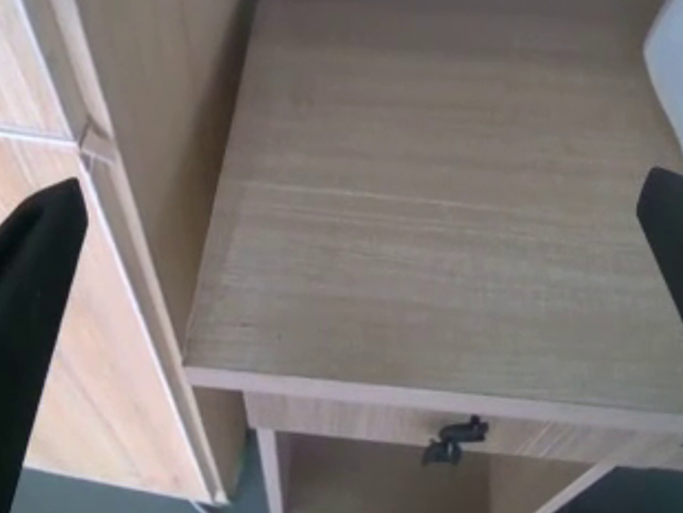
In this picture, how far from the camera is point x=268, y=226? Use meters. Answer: 0.457m
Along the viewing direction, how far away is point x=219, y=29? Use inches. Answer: 20.6in
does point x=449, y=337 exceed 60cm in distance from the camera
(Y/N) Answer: N
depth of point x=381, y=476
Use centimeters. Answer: 97.3cm
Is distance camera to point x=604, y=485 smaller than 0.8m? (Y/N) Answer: N
